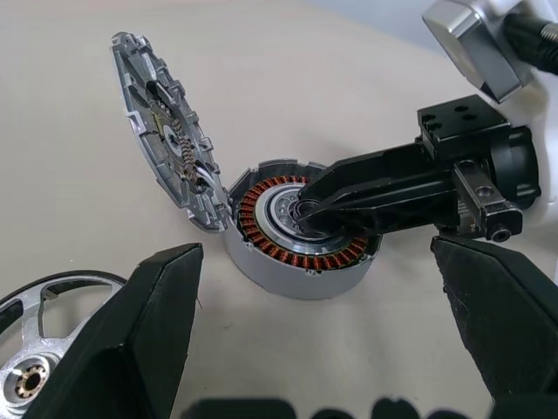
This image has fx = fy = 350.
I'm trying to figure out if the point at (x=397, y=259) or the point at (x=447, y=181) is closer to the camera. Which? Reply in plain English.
Going with the point at (x=447, y=181).
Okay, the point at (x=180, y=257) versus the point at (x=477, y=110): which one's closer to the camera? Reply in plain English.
Pretty sure it's the point at (x=180, y=257).
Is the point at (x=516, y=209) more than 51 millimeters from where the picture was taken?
yes
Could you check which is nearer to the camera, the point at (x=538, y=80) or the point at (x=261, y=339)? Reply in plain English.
The point at (x=538, y=80), it seems.
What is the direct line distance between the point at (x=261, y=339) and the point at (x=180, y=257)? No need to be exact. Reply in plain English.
About 83 millimeters apart.
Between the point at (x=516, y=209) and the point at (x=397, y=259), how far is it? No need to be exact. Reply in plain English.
101 millimeters
